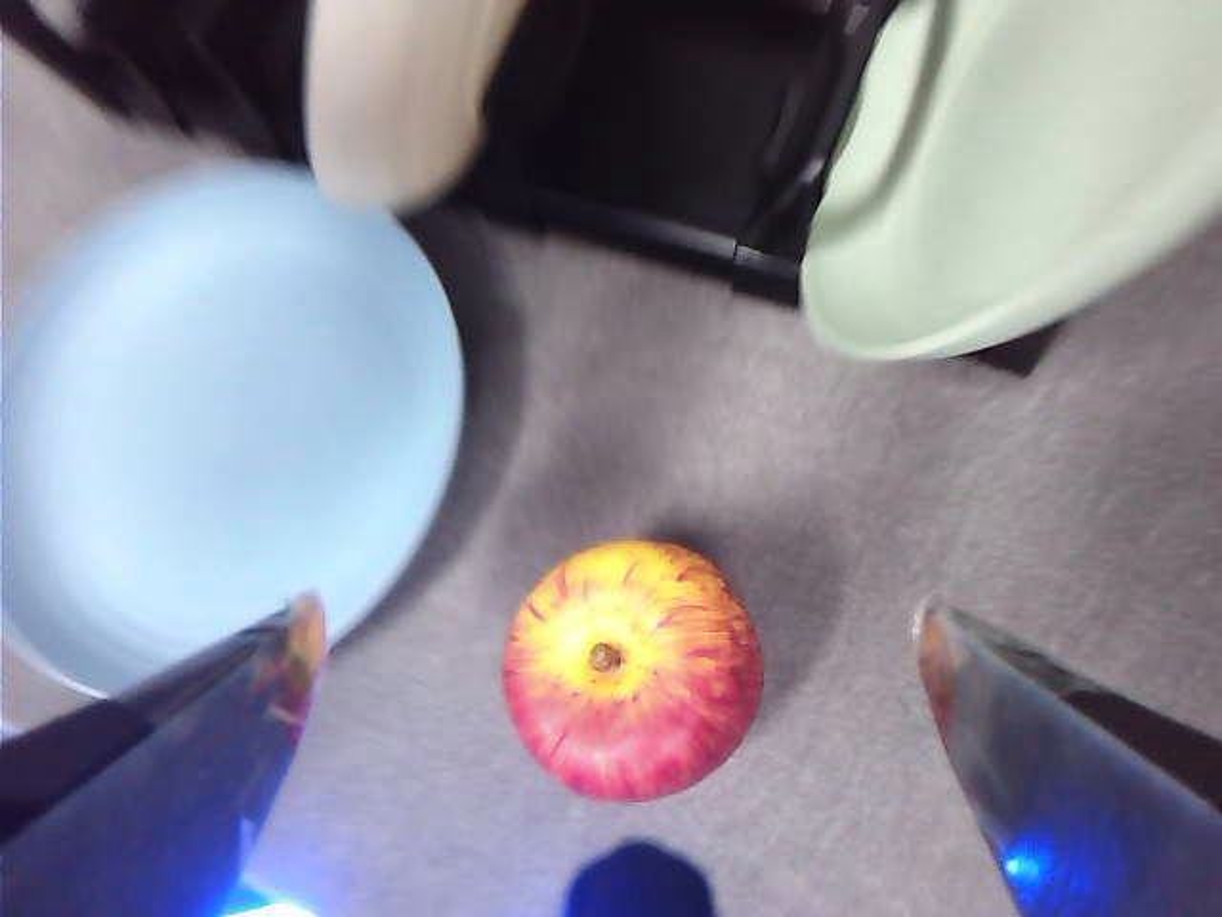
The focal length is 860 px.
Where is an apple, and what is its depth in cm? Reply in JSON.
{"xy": [634, 665], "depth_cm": 22.1}
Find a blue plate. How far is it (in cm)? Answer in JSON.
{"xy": [212, 411], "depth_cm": 33.4}
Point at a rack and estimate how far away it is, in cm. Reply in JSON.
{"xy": [657, 142], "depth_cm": 32.0}
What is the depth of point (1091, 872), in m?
0.070
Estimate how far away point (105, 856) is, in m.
0.060
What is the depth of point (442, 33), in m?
0.198
